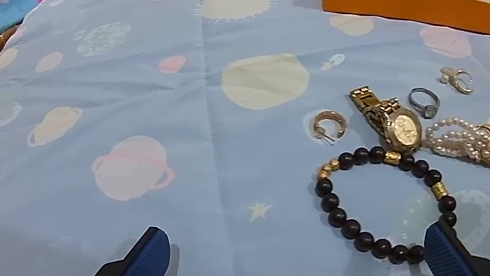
Toward which side of the image, left or right, must the gold watch move to be horizontally centred? left
Looking at this image, is the gold watch too wide for a gripper whose fingers open to 0.04 m? Return a boolean. false
